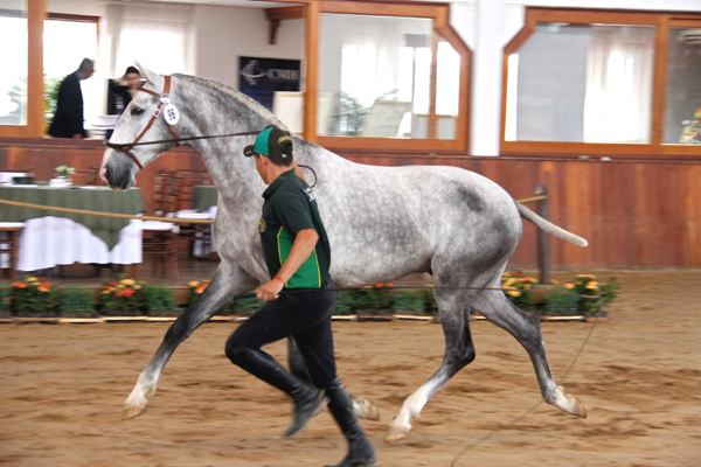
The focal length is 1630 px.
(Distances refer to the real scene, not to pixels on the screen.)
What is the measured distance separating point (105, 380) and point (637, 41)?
13.2 m

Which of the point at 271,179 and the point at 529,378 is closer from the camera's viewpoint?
the point at 271,179

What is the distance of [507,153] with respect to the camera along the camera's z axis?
2134 centimetres

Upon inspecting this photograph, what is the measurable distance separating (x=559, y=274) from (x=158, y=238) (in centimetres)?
537

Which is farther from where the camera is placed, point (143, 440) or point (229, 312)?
point (229, 312)

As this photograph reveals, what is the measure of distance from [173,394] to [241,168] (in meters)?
1.86

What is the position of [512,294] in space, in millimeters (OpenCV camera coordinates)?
(1506, 571, 15195)

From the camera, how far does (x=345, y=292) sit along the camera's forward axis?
15094 millimetres

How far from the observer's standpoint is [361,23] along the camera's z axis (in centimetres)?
2086

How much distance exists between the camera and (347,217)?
28.6 ft

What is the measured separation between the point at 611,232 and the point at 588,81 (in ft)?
7.75

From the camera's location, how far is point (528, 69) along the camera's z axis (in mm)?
21687

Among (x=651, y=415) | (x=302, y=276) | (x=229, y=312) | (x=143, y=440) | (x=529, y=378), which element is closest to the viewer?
(x=302, y=276)

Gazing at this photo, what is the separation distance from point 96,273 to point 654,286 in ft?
21.6

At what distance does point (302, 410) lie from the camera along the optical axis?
752 cm

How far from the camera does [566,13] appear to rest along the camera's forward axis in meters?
21.3

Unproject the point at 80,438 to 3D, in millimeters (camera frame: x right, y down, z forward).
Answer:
(-1329, 1008, 8023)

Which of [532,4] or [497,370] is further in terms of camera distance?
[532,4]

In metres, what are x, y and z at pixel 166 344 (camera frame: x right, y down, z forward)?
(-0.99, 0.60, 8.78)

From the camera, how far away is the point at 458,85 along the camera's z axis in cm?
2131

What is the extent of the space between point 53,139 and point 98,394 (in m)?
10.3

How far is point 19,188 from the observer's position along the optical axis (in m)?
15.7

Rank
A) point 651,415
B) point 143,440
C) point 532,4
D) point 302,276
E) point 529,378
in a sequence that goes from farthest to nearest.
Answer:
point 532,4 → point 529,378 → point 651,415 → point 143,440 → point 302,276
